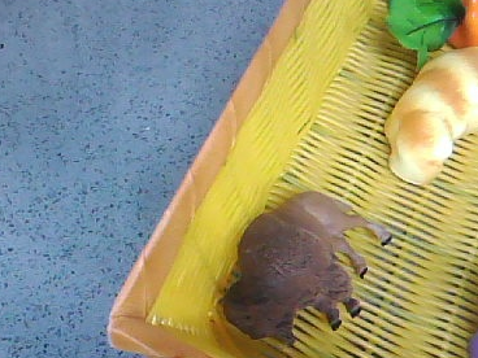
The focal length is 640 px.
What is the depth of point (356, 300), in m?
0.295
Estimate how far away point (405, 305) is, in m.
0.319
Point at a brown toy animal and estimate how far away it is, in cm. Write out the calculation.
Position in the image: (294, 273)
Edge pixels: (240, 244), (350, 292)
Apparent size = √((350 - 240)² + (292 - 244)²) = 120 px
Real size ≈ 5.5 cm
Depth = focal length × real size / apparent size = 640 × 5.5 / 120 = 29.3 cm
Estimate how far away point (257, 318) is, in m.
0.289
